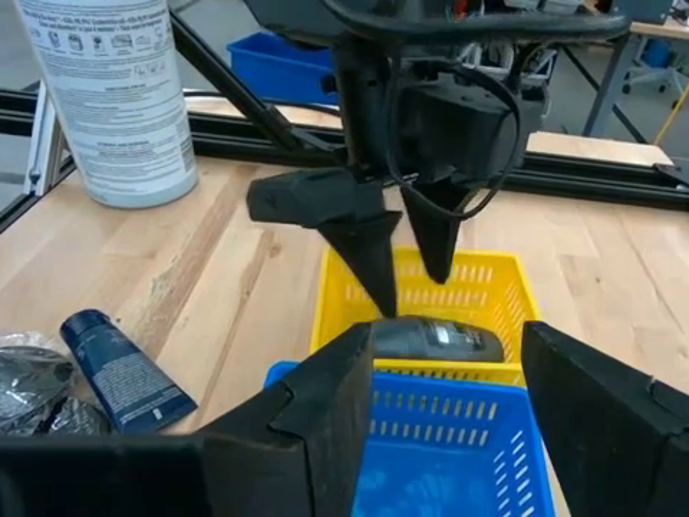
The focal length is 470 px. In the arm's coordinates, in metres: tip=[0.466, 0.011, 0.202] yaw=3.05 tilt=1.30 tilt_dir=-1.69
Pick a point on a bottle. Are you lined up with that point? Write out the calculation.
Bottle: pixel (434, 341)
Spot straight below the gripper: below the picture
Gap right in the picture ≈ 0.026 m
Gap up in the picture ≈ 0.143 m
Picture right, in the arm's axes = (cos(yaw), sin(yaw)) = (cos(3.05), sin(3.05)) = (-0.996, 0.091)
Picture up, in the arm's axes = (-sin(yaw), cos(yaw)) = (-0.091, -0.996)
Move = gap right × picture right + gap up × picture up = 0.026 × (-0.996, 0.091) + 0.143 × (-0.091, -0.996) = (-0.039, -0.140) m
New position = tip + move = (0.466, 0.011) + (-0.039, -0.140) = (0.427, -0.129) m
Length of the move = √((-0.039)² + (-0.140)²) = 0.145 m
Lined up (within 0.02 m)? 0.145 ≥ 0.02, so no
